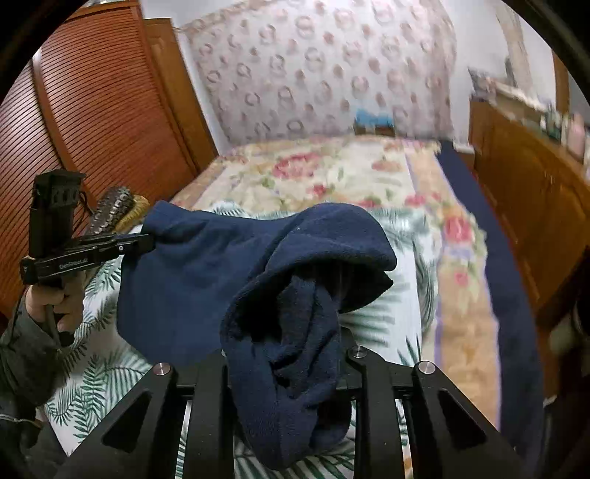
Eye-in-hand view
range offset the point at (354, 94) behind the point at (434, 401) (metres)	1.35
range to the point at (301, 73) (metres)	1.36
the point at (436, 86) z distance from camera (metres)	1.11
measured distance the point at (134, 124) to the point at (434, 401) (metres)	1.37
